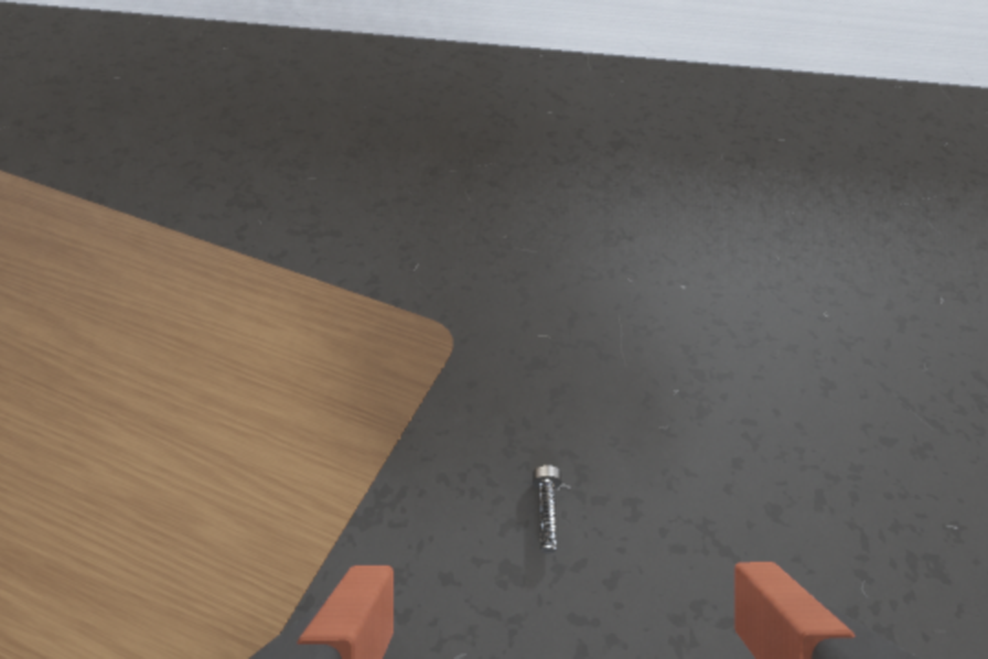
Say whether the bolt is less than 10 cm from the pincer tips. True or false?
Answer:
True
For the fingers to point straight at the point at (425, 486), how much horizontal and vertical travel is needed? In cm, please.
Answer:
4.1 cm left and 0.8 cm up, then it's aligned.
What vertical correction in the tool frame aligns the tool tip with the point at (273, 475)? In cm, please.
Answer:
Roughly 1.2 cm up.
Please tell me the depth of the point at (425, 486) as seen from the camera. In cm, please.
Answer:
It's 22.7 cm away.
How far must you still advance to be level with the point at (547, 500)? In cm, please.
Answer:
That'd be 7.1 cm.
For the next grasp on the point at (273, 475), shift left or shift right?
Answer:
My answer: left.
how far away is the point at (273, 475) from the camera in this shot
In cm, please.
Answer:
Estimated at 22.4 cm.
